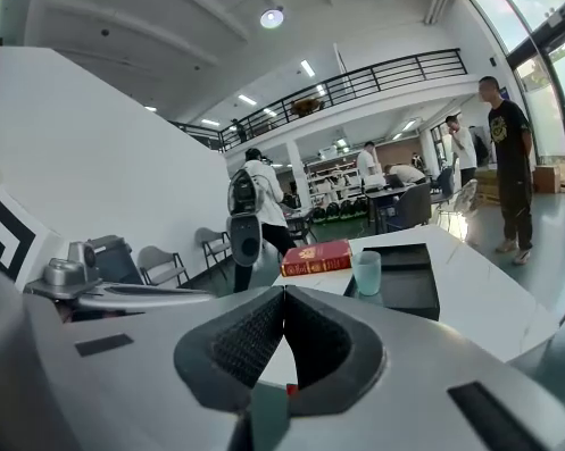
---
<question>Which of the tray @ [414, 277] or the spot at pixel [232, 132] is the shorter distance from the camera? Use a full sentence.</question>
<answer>Depth-wise, of the tray @ [414, 277] and the spot at pixel [232, 132], the nearer is the tray @ [414, 277].</answer>
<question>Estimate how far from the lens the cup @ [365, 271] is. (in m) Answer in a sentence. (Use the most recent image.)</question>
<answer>The distance between the camera and the cup @ [365, 271] comes out to 0.40 meters.</answer>
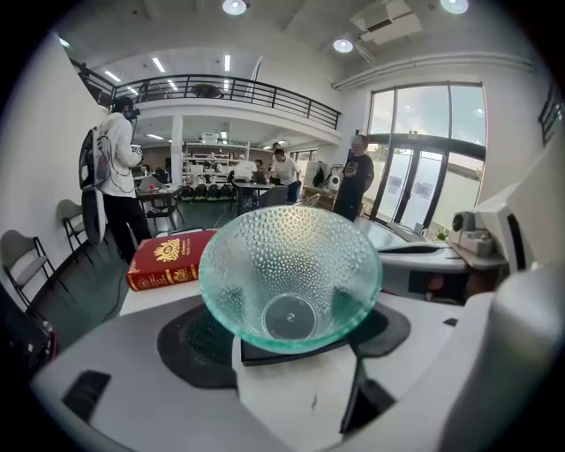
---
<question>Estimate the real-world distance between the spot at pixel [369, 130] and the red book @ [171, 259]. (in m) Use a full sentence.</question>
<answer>The vector from the spot at pixel [369, 130] to the red book @ [171, 259] has a length of 5.37 meters.</answer>
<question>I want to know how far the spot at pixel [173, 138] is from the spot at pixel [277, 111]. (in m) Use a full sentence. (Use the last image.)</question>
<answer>The distance from the spot at pixel [173, 138] to the spot at pixel [277, 111] is 2.84 meters.</answer>
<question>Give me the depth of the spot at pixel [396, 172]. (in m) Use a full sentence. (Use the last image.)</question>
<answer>In camera coordinates, the spot at pixel [396, 172] has a depth of 3.02 meters.</answer>
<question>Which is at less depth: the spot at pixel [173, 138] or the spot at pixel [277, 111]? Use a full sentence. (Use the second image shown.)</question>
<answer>When the spot at pixel [173, 138] and the spot at pixel [277, 111] are compared by distance to the camera, the closer is the spot at pixel [173, 138].</answer>
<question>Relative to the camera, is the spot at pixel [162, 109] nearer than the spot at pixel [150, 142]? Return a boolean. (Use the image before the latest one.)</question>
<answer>false</answer>
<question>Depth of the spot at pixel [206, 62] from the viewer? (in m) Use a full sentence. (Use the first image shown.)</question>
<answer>Measured from the camera, the spot at pixel [206, 62] is 3.19 meters away.</answer>
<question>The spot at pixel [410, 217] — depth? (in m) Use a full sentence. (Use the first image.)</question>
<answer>The spot at pixel [410, 217] is at a depth of 1.42 meters.</answer>
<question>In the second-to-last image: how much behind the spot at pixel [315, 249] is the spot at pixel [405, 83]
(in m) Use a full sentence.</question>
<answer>The additional distance from the camera to the spot at pixel [405, 83], beyond the spot at pixel [315, 249], is 1.96 meters.</answer>
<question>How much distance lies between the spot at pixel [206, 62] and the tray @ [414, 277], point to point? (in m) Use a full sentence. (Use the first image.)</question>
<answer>The direct distance between the spot at pixel [206, 62] and the tray @ [414, 277] works out to 5.79 meters.</answer>
